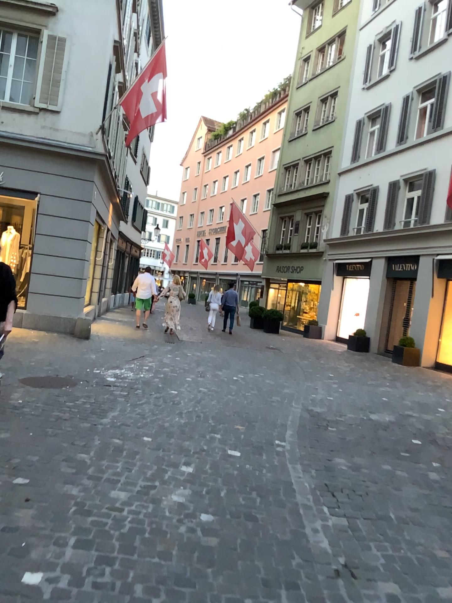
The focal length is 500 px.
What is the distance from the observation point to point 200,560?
2.48m

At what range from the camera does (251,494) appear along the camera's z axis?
3424mm

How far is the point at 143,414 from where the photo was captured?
498 centimetres

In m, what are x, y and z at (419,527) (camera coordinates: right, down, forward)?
(1.27, 1.52, 3.27)

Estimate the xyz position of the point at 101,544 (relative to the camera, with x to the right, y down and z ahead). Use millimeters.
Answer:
(-612, 1231, 2467)

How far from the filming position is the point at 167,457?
388 centimetres

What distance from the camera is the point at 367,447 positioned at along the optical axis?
4996 millimetres

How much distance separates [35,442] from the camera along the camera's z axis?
374 centimetres

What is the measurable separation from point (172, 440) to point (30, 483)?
1.48 metres

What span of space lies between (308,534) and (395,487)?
4.34ft

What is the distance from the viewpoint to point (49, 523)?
2582mm

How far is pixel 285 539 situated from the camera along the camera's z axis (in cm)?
286

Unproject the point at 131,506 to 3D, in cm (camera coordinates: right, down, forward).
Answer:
(-55, 124, 293)

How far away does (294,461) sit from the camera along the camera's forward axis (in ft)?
14.1
